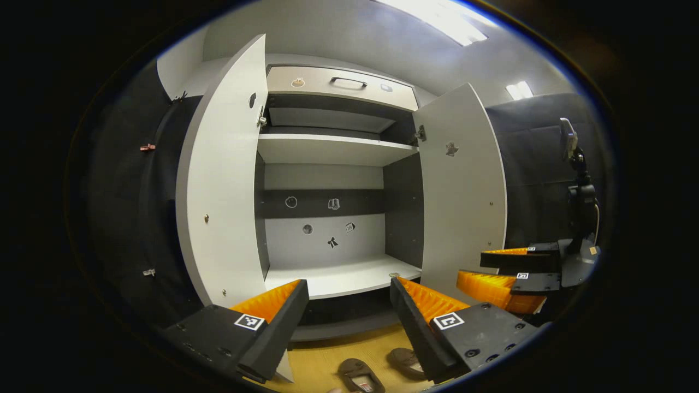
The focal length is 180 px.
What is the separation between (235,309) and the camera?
0.075m

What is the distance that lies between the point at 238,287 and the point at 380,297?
610 mm

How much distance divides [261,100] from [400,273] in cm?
67.9

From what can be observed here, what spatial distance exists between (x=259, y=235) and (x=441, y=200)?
0.521 m

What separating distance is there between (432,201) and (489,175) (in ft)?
0.647

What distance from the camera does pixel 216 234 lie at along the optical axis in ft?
0.495

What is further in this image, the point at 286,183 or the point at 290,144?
the point at 286,183

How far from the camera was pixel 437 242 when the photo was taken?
1.410 ft

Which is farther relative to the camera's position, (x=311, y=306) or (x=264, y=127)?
(x=311, y=306)

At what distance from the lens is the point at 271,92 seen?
1.197ft

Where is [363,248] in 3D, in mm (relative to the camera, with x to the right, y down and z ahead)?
(61, 226, 706)

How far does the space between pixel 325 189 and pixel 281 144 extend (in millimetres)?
291

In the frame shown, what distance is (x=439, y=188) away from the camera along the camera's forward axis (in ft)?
1.386

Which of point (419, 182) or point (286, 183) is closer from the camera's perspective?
point (419, 182)

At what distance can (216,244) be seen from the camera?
0.147m

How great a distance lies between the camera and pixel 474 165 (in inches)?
12.15

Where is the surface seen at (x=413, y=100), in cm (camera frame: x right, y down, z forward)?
(23.2, -41.2, 50.2)

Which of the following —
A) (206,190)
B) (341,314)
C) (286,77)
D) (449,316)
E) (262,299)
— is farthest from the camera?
(341,314)

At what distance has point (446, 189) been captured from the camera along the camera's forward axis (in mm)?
398

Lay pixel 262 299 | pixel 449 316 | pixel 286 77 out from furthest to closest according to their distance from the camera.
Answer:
pixel 286 77, pixel 262 299, pixel 449 316

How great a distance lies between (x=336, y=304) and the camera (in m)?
0.568

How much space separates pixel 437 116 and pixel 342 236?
1.932 feet

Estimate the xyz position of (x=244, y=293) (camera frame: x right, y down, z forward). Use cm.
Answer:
(-16.1, 16.3, 19.6)
